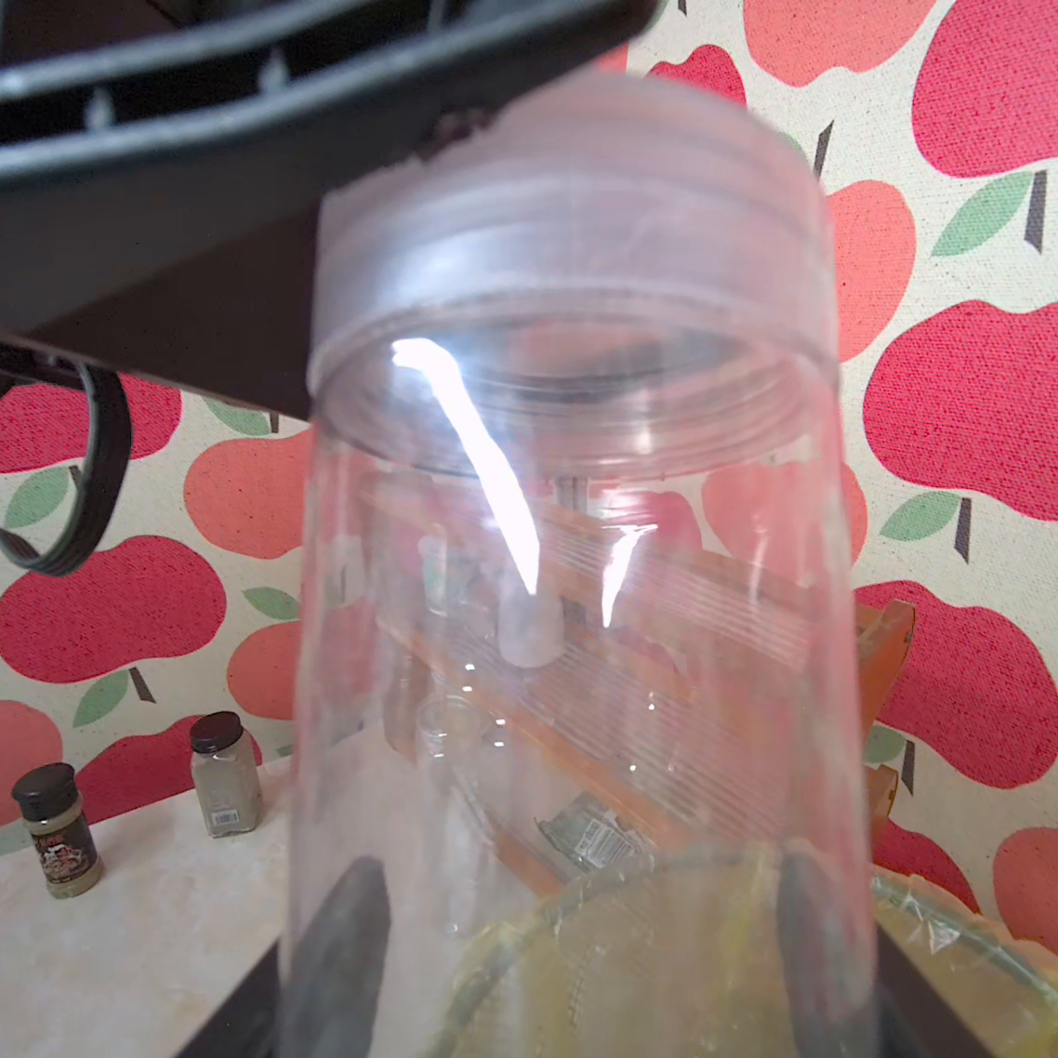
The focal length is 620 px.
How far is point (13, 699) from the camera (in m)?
0.61
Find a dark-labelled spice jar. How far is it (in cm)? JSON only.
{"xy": [59, 839], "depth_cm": 53.2}
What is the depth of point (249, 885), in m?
0.56
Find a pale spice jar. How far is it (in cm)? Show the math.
Pixel: (227, 786)
Edge pixels: (217, 712), (234, 835)
Apparent size = √((234 - 217)² + (835 - 712)²) = 124 px
Actual size ≈ 11.3 cm
Distance from the camera = focal length × actual size / apparent size = 620 × 11.3 / 124 = 56.5 cm
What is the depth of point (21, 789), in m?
0.52
